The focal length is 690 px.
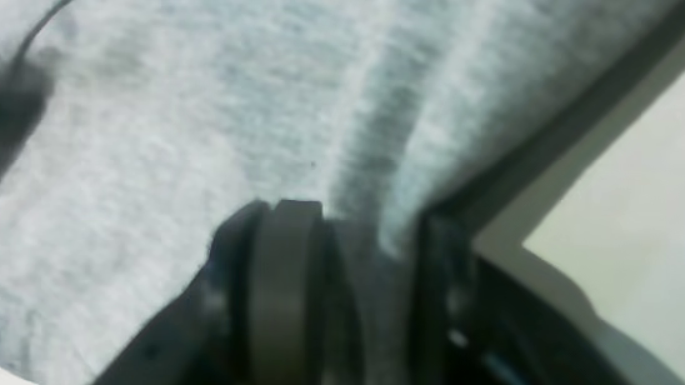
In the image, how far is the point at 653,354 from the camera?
92 millimetres

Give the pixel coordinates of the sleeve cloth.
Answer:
[164, 26]

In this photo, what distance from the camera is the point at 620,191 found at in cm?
9.2

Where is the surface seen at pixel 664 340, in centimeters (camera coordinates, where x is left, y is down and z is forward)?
(-4.5, 2.1, 9.1)

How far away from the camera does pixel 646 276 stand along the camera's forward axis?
0.303 ft

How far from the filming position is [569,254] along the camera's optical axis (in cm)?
9.5

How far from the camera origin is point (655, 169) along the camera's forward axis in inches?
3.54

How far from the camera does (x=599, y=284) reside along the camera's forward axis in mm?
94

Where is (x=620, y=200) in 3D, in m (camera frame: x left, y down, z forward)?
(-0.038, 0.001, 0.092)

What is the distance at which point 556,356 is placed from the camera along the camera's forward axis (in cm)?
7.7

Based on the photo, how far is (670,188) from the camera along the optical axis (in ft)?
0.29
